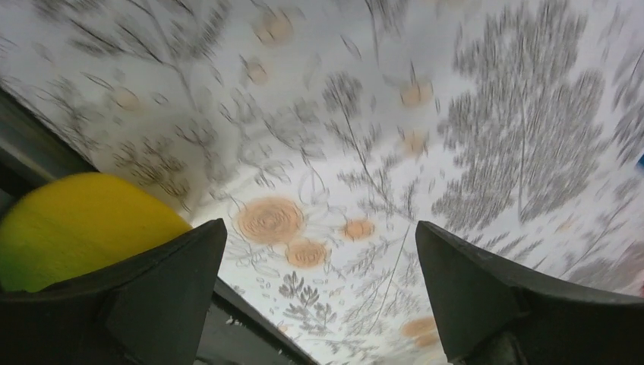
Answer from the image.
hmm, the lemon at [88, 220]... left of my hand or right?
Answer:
left
